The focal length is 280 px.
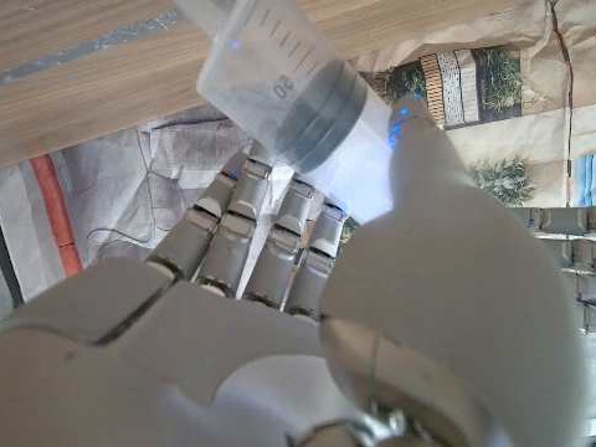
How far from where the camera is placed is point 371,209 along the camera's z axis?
5.36 inches

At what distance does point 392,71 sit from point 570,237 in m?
0.406

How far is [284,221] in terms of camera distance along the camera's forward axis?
0.137 m

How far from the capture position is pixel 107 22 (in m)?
0.236

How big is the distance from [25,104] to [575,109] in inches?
32.35

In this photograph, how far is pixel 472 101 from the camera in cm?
51.3

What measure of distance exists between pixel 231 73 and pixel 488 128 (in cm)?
56.1

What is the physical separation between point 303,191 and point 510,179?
21.60 inches

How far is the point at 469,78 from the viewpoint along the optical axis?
509 mm

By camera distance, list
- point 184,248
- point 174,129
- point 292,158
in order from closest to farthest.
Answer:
point 184,248 < point 292,158 < point 174,129

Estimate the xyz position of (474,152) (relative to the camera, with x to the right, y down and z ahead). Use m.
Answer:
(0.315, -0.117, 0.525)

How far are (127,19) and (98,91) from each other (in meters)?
0.145

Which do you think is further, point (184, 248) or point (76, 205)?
point (76, 205)

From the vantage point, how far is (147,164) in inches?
20.59

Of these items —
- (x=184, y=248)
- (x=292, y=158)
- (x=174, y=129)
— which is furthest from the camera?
(x=174, y=129)

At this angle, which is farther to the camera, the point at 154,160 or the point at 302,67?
the point at 154,160

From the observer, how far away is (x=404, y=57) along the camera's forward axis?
1.680 feet

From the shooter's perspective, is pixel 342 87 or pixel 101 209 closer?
pixel 342 87

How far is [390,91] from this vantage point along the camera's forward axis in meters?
0.505

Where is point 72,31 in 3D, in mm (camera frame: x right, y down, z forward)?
(-196, -153, 233)

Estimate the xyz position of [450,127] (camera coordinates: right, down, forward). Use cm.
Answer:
(26.6, -15.6, 51.3)

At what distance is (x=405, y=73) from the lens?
50.8 cm

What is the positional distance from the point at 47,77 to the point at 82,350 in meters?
0.365
